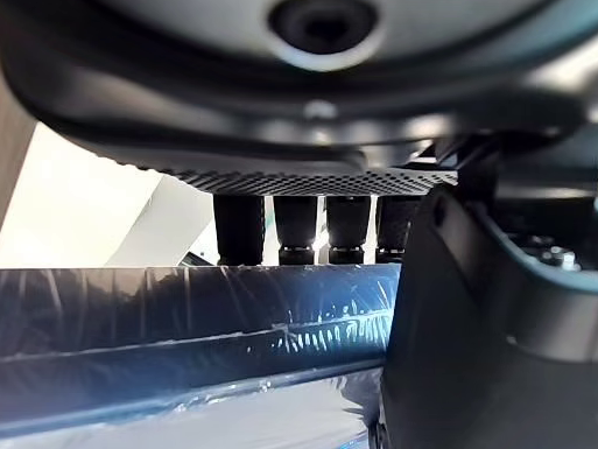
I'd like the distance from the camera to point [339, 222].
5.4 in
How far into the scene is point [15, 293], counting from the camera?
3.2 in
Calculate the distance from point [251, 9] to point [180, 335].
2.7 in
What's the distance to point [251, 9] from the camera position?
1.6 in
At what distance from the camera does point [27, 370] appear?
2.8 in
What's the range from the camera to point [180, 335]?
3.3 in
